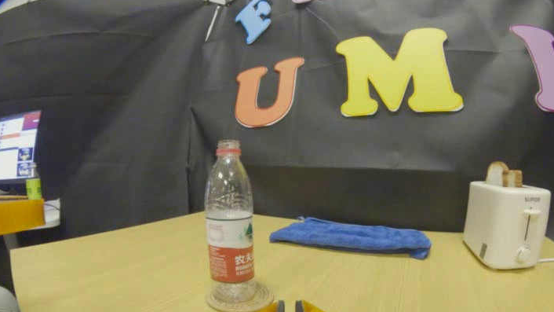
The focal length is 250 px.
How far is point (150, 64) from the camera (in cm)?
93.6
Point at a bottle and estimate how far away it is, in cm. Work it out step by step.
Location: (227, 189)
Edges: (206, 223), (251, 220)
Span in the image = sqrt((251 - 206)^2 + (223 - 220)^2) = 45 px
Physical span ≈ 5.2 cm
Distance from the camera = focal length * physical span / span in the image = 250 * 5.2 / 45 = 28.9 cm
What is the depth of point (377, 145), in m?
0.646
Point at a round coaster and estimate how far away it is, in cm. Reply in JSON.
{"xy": [258, 302], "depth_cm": 28.6}
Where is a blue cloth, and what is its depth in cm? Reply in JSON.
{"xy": [311, 233], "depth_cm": 56.5}
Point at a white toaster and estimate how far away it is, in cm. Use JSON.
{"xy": [509, 205], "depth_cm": 29.5}
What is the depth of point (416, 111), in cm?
57.4
